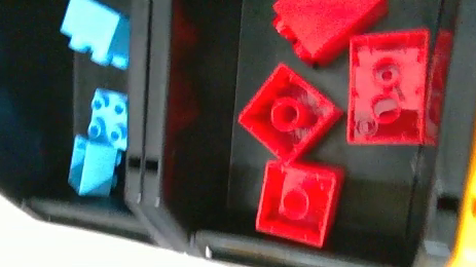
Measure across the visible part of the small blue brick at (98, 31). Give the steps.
Real span ≈ 2.4 cm
Edge pixels: (89, 52), (110, 9)
Span in pixels = √((110 - 89)² + (52 - 9)²) = 48 px
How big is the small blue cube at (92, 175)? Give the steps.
Real span ≈ 3.3 cm
Edge pixels: (89, 196), (98, 143)
Span in pixels = √((98 - 89)² + (196 - 143)²) = 54 px
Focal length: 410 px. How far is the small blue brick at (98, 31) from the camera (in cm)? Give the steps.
Depth = focal length · real span / span in pixels = 410 · 2.4 / 48 = 20.5 cm
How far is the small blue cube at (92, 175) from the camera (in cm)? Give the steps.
Depth = focal length · real span / span in pixels = 410 · 3.3 / 54 = 25.1 cm
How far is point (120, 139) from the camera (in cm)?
24.5
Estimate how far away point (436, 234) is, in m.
0.131
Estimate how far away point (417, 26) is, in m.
0.189
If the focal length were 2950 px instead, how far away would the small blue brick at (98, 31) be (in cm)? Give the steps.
Depth = focal length · real span / span in pixels = 2950 · 2.4 / 48 = 147.5 cm
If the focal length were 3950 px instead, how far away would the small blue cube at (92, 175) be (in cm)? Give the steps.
Depth = focal length · real span / span in pixels = 3950 · 3.3 / 54 = 241.4 cm
